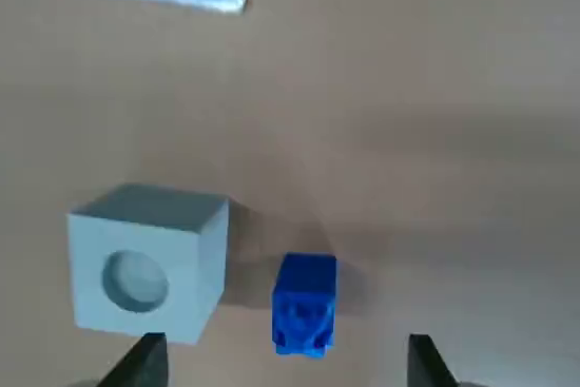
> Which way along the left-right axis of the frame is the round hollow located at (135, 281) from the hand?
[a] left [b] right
a
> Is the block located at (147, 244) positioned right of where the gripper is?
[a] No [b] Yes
a
